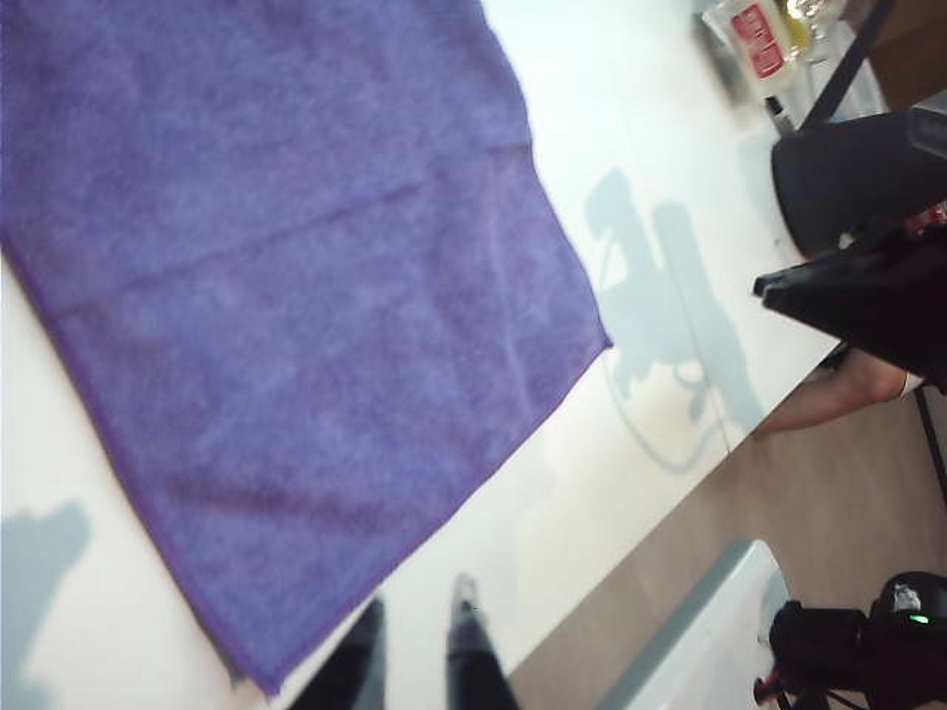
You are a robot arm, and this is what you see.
Relative to my fingertips, how far to the side is the cloth @ (283, 296)?
(A) left 7 centimetres (B) right 7 centimetres
(A)
Tell me whether the jaws would still fall short of the cloth @ (283, 296) once pushed 10 centimetres along their axis.
(A) No (B) Yes
(B)
